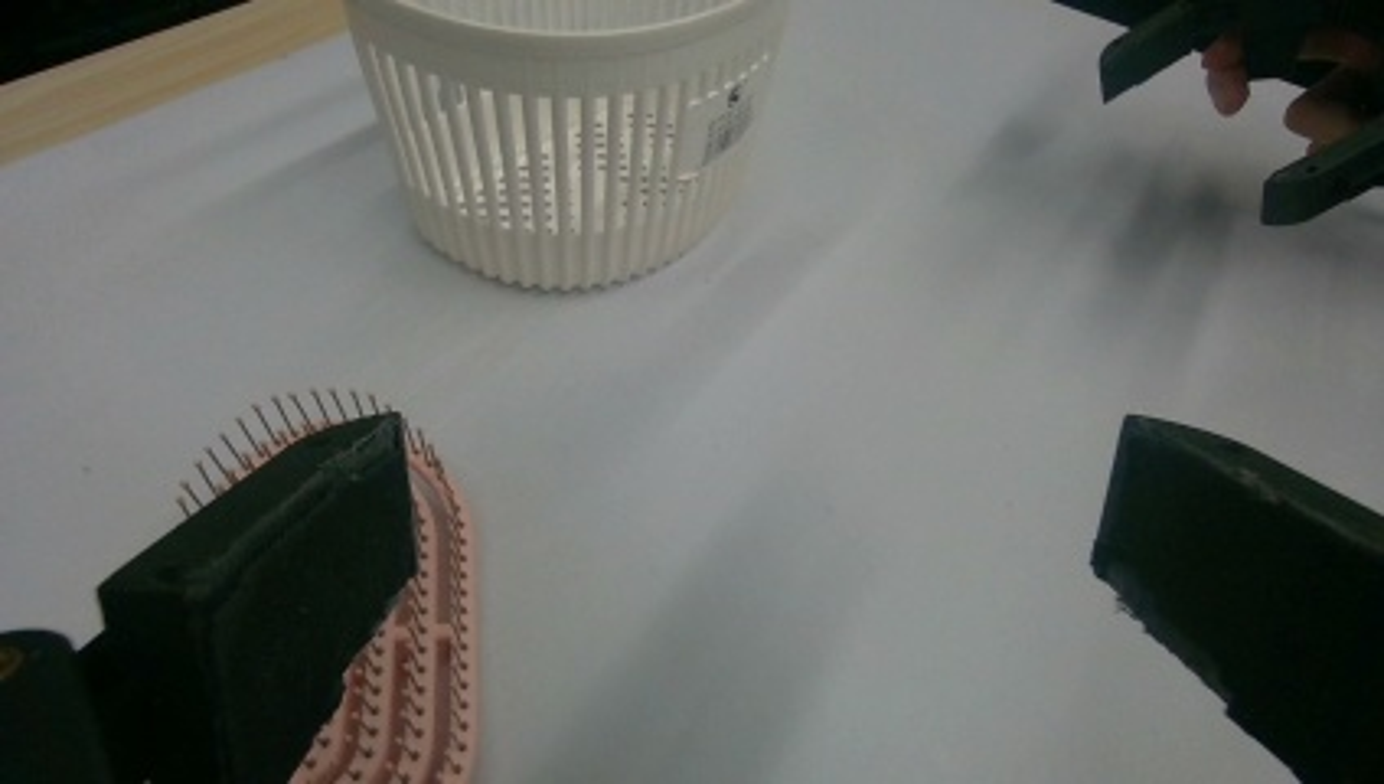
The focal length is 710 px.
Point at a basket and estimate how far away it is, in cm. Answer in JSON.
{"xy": [569, 109], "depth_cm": 21.1}
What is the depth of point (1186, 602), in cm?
7.7
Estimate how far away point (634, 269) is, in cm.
26.6
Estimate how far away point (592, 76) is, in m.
0.194
